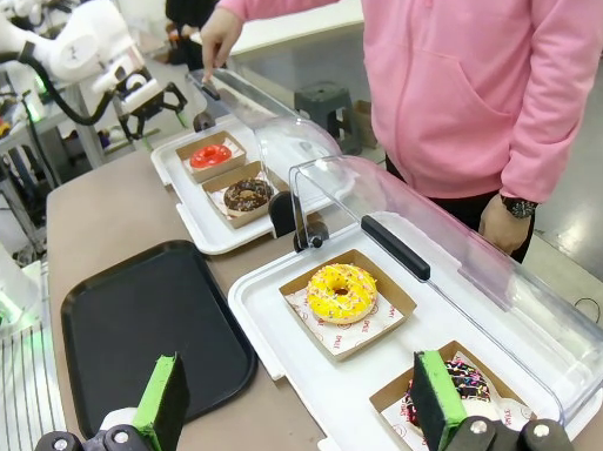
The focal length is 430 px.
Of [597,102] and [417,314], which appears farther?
[597,102]

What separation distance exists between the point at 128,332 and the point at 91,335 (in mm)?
74

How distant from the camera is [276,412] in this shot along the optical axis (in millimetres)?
467

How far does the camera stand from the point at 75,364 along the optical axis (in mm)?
567

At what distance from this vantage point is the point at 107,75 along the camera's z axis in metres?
0.712

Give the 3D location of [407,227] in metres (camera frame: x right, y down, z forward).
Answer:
(0.148, 0.002, 0.590)

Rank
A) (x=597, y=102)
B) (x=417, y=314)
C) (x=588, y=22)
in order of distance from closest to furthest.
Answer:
(x=588, y=22) < (x=417, y=314) < (x=597, y=102)

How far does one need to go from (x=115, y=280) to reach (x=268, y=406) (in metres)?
0.380

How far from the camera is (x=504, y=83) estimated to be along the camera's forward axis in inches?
19.86

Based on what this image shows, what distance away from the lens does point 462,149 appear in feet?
1.939

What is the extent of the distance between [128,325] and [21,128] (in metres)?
1.189

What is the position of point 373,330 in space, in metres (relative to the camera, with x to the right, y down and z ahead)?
(0.089, 0.132, 0.520)

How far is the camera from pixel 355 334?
1.702 feet

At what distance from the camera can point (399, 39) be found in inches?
22.36

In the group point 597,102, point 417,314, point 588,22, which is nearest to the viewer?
point 588,22

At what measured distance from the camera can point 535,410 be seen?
0.381 metres

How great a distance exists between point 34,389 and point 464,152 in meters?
0.756

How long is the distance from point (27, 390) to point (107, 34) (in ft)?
2.078

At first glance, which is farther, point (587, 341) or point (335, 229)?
point (335, 229)

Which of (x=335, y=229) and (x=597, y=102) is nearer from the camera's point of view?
(x=335, y=229)

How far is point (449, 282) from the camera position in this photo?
0.528 metres

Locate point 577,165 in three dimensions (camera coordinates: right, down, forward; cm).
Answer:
(152.4, -34.3, 202.0)

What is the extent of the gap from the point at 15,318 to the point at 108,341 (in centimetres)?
26.0
